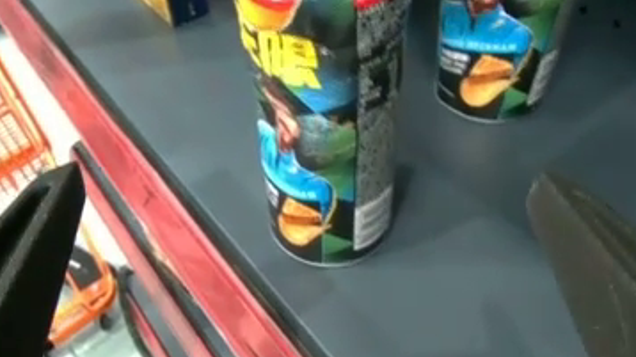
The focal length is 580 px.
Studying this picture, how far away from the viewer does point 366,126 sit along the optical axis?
0.756 feet

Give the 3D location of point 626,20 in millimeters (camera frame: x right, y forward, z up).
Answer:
(200, 403, 103)

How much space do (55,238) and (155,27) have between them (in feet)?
1.221

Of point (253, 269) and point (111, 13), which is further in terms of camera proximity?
point (111, 13)

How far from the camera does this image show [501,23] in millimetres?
326

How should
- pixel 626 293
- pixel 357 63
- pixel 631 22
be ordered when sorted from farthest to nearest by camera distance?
pixel 631 22 → pixel 357 63 → pixel 626 293

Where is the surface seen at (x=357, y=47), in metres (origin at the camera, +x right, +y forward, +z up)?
(0.013, 0.199, 0.044)

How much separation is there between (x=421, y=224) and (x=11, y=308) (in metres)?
0.257

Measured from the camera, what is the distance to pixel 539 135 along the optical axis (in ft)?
1.179

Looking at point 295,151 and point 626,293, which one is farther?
point 295,151

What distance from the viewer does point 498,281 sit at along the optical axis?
29.4cm

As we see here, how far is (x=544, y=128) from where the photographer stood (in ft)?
1.190

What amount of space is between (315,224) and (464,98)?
14.5 centimetres

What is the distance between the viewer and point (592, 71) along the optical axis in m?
0.396

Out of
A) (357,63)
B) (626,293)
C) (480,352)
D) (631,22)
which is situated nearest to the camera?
(626,293)

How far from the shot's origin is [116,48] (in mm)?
430

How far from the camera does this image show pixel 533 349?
0.269 metres

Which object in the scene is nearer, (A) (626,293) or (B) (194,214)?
(A) (626,293)

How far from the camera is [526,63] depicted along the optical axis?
1.121ft

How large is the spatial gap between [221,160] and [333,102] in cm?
14.4

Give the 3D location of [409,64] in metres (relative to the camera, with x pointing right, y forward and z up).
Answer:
(0.061, 0.410, 0.078)

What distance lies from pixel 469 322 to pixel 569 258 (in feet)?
0.590

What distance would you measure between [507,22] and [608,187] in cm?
10.5
